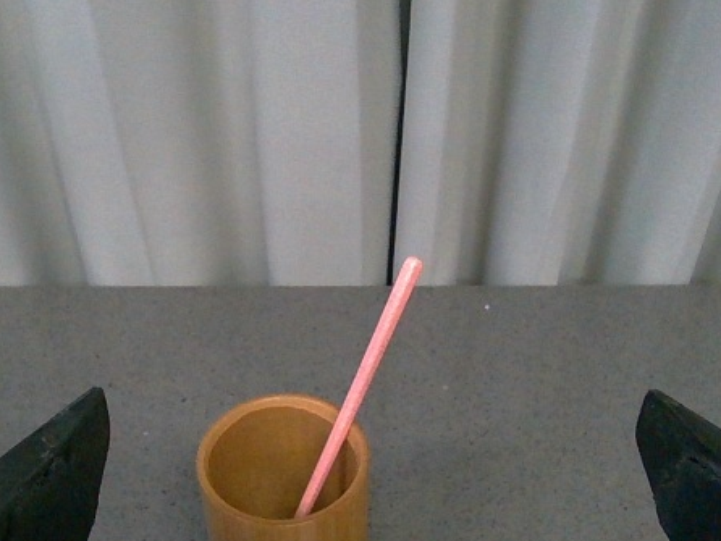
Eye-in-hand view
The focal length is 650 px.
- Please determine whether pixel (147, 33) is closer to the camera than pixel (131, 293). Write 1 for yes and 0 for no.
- 1
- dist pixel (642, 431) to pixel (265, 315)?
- 53.8 centimetres
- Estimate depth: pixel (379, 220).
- 64.3 centimetres
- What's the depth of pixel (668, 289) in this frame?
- 68.2 centimetres
